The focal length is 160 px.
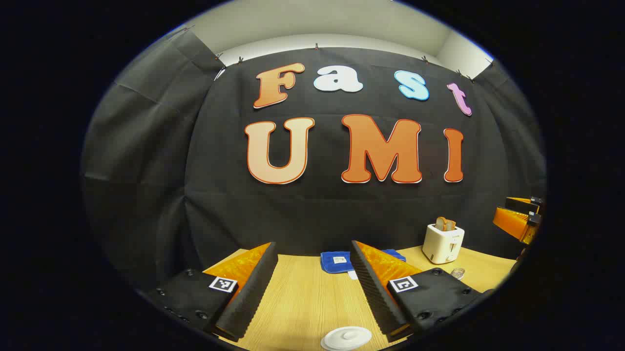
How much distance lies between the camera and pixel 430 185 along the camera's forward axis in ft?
1.831

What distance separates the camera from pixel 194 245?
1.827ft

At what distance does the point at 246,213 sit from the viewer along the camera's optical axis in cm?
63.5

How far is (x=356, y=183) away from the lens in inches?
23.99

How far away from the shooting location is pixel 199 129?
23.68 inches

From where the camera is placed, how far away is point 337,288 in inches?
15.28

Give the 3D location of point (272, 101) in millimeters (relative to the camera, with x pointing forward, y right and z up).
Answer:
(647, -199, 422)

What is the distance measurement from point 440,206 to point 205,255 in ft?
3.945

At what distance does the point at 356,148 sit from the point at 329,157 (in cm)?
11.7

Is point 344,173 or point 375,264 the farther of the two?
point 344,173

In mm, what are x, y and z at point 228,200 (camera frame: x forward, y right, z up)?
(631, -388, -109)

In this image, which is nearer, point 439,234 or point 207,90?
point 439,234

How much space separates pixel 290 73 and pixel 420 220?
41.73 inches

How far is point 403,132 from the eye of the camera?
0.573 meters

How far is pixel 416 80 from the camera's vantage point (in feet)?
1.814

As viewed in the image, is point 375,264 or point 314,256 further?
point 314,256

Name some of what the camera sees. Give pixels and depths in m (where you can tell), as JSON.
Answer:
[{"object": "folded blue cloth", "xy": [337, 262], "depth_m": 0.548}, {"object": "white toaster", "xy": [443, 242]}]

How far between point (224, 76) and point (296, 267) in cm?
124.9
